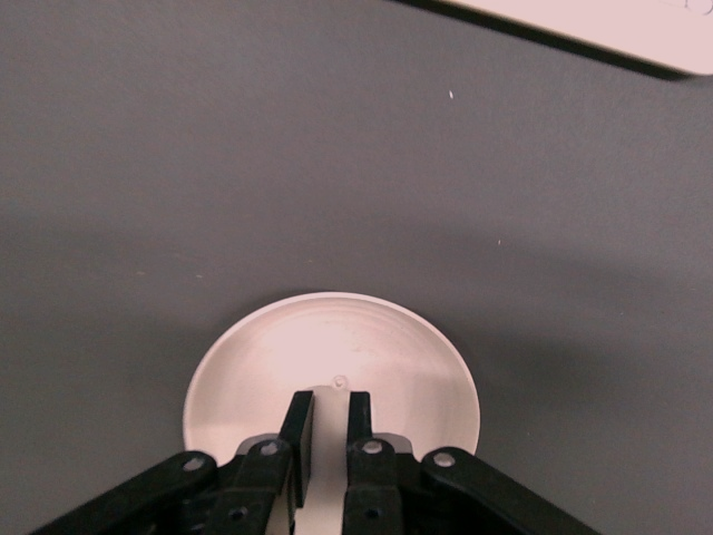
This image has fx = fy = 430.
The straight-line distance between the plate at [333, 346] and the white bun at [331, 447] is 151 mm.
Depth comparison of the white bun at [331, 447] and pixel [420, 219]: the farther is pixel [420, 219].
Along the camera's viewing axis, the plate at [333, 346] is 300 mm out.
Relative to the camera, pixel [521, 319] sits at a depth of 308 mm.
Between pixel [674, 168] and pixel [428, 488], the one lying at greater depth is pixel [674, 168].
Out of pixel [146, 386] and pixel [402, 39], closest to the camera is pixel [402, 39].
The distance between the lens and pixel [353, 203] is 283 mm.
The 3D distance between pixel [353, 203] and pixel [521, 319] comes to 145 mm.
